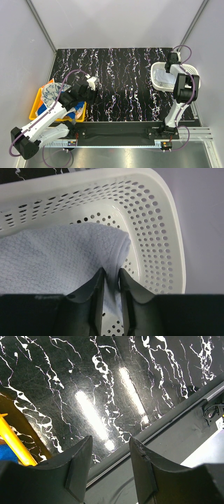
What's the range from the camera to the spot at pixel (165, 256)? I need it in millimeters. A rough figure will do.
247

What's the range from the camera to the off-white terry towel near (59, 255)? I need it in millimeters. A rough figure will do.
157

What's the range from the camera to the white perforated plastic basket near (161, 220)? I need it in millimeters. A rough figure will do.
215

